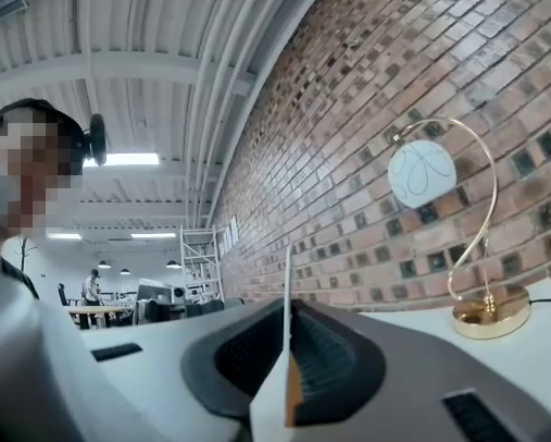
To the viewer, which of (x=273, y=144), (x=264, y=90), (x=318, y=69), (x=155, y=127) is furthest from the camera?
(x=155, y=127)

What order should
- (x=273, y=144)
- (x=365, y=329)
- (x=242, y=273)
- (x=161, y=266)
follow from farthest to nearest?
(x=161, y=266), (x=242, y=273), (x=273, y=144), (x=365, y=329)

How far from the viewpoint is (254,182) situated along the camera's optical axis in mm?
1289

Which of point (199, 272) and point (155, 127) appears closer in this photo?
point (155, 127)

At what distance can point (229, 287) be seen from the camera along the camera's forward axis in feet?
7.437

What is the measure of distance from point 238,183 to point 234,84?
978 millimetres

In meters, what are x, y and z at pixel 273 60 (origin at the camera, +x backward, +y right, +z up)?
(-0.989, -0.042, 1.287)

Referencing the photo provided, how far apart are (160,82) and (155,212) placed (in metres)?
3.124

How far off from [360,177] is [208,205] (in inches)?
154.95

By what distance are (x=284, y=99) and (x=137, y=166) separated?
2691 millimetres

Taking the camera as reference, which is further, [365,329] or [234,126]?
[234,126]

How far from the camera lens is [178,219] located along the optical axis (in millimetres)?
4296

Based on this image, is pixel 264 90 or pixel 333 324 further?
pixel 264 90

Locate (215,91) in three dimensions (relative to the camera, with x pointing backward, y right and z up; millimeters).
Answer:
(-1248, -580, 1193)

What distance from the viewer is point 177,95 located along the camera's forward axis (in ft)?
4.968

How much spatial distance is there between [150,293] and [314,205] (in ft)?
2.051

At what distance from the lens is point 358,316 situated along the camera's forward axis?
0.256 feet

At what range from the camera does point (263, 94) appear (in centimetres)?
114.8

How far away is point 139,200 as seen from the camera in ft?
11.090

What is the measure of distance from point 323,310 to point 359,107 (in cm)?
63.3

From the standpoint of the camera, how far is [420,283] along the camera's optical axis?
0.326 meters

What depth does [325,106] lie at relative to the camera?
0.589 meters

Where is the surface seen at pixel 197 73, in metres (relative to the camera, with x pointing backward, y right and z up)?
(-1.158, -0.777, 1.387)
